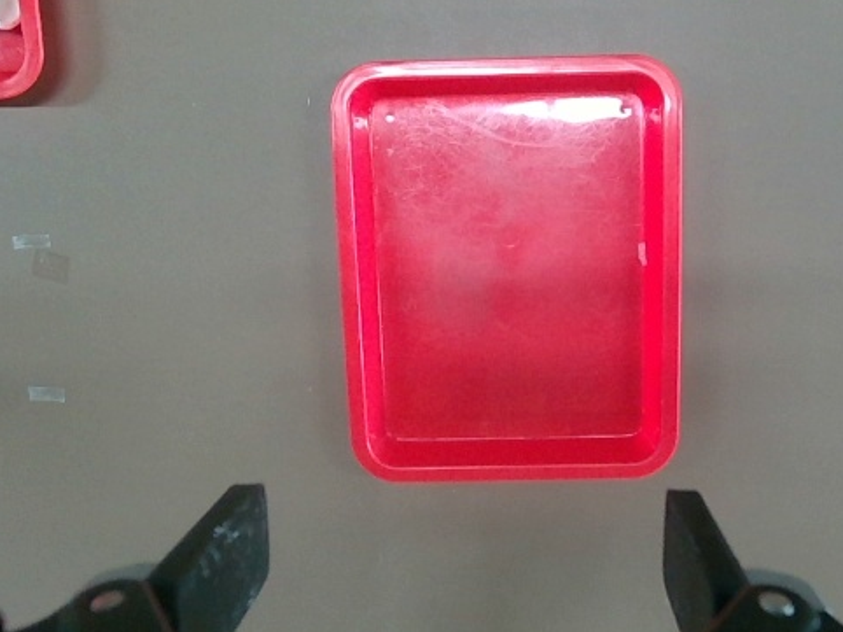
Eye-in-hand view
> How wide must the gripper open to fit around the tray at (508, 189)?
around 26.4 cm
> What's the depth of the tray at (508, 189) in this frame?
around 54.8 cm
